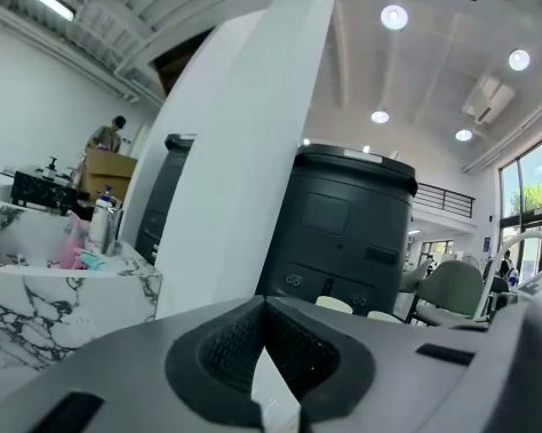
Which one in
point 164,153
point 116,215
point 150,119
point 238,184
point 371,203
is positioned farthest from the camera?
point 150,119

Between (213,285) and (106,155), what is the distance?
1.43 metres

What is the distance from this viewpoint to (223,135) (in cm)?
38.6

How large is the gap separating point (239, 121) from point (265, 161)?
0.12 metres

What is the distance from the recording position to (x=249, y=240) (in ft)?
1.38

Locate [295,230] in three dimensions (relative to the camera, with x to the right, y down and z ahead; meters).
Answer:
(0.086, 0.048, 0.601)

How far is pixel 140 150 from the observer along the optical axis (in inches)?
108.52

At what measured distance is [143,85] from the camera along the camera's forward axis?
6.628 feet

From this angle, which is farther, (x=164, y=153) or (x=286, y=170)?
(x=164, y=153)

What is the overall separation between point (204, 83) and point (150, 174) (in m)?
0.74

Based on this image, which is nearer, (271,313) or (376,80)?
(271,313)

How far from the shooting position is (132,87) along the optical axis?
1.98 metres

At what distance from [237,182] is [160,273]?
11.84 inches

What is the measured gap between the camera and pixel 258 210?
0.43 m

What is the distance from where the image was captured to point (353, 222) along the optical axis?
551mm

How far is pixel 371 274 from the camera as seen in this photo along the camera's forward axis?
20.29 inches

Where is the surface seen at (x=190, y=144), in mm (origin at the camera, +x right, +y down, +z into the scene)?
(-406, -366, 781)

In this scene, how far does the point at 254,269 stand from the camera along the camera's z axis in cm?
48.9

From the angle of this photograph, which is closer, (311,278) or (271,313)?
(271,313)

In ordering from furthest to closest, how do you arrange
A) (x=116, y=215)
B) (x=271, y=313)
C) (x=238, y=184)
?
(x=116, y=215) > (x=238, y=184) > (x=271, y=313)

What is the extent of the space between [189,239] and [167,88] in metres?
2.83

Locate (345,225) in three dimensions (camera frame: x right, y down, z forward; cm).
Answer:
(25.1, 3.1, 55.5)

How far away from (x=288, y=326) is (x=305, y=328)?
0.01m
